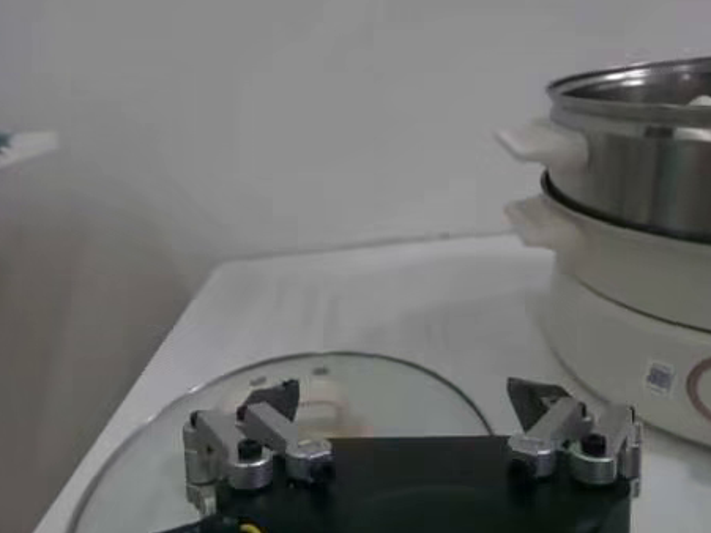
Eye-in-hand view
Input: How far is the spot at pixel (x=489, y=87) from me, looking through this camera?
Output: ~63.9 cm.
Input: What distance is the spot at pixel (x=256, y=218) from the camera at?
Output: ~71.8 cm.
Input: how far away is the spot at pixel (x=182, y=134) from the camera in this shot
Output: ~67.6 cm.
